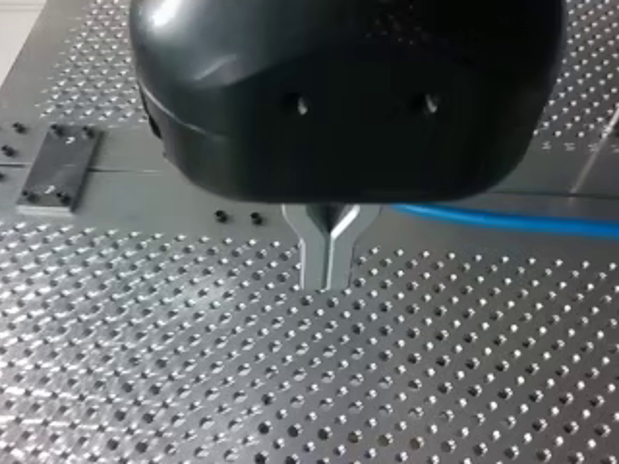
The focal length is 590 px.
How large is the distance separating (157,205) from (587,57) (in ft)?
1.46

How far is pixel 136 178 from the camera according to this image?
521mm

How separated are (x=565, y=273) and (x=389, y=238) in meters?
0.14

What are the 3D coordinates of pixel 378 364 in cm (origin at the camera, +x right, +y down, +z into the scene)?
(4.9, 9.4, 41.7)

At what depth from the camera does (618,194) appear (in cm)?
50.4

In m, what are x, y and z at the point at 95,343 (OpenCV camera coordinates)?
(-0.159, 0.083, 0.429)

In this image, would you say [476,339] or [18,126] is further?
[18,126]

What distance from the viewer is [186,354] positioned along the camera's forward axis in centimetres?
42.3

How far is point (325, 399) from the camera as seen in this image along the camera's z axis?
0.40 meters

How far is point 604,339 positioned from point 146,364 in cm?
32.9

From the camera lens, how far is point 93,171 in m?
0.53

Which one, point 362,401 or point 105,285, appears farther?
point 105,285

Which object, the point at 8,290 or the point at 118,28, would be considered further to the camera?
the point at 118,28

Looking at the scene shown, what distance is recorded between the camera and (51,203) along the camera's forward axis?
49.9cm

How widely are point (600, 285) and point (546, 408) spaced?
113mm

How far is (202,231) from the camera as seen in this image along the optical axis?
0.49 m

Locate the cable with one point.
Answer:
(542, 225)

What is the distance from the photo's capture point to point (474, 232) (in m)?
0.48
